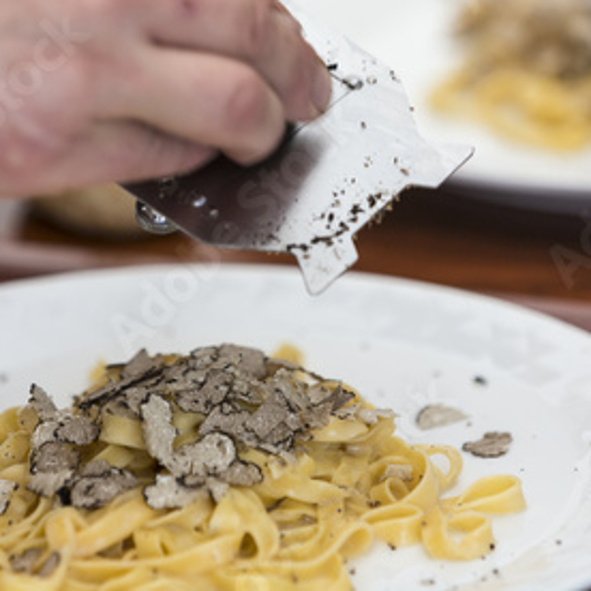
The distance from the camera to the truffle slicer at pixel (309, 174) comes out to 583 mm.
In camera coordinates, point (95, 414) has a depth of 606 mm.
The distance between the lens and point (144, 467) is 593 mm.
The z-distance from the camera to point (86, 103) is 518 mm.
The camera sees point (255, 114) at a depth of 540 mm.
